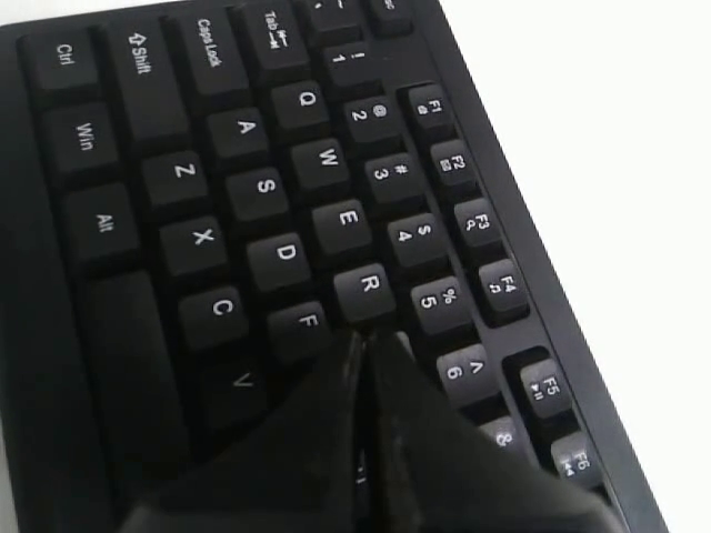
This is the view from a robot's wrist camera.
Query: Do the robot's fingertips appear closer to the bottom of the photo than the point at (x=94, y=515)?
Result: No.
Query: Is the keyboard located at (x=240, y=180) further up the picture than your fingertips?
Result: Yes.
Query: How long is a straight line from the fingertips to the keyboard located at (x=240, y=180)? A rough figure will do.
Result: 7 centimetres.
